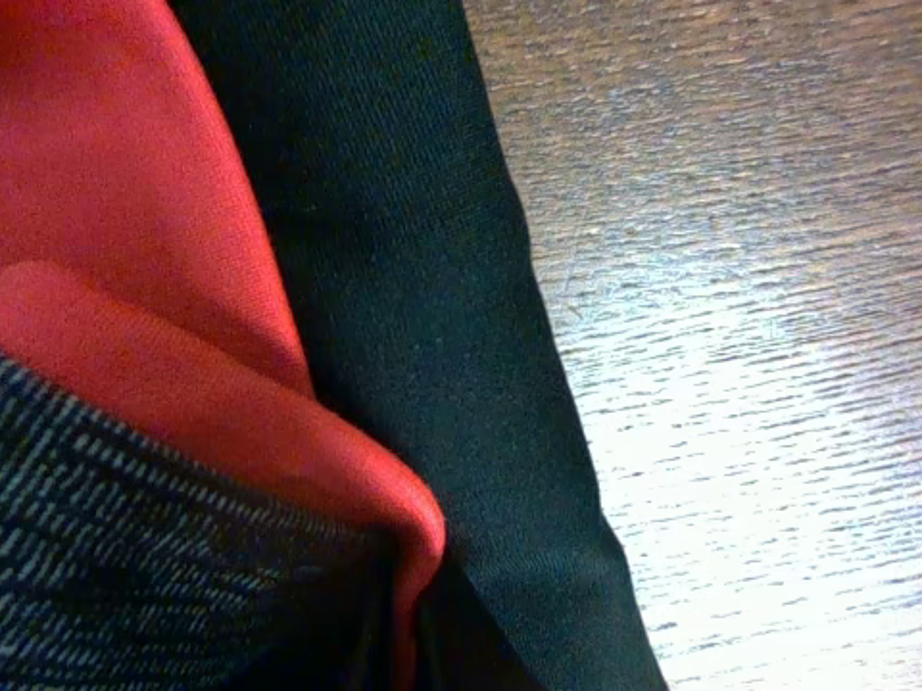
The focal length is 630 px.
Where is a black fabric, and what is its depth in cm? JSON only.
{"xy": [344, 75], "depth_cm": 7.8}
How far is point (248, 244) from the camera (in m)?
0.083
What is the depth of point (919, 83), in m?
0.093
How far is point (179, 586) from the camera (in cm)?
7.9
